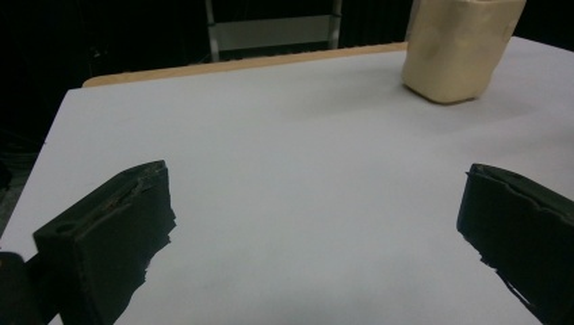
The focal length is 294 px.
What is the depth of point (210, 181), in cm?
23.6
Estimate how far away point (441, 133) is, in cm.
29.8
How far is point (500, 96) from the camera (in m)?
0.369
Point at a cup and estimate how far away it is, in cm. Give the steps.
Position in the image: (459, 46)
Endpoints: (410, 28), (499, 58)
Apparent size = sqrt((499 - 410)^2 + (58 - 28)^2) = 94 px
Real size ≈ 10.1 cm
Distance = focal length * real size / apparent size = 294 * 10.1 / 94 = 31.6 cm
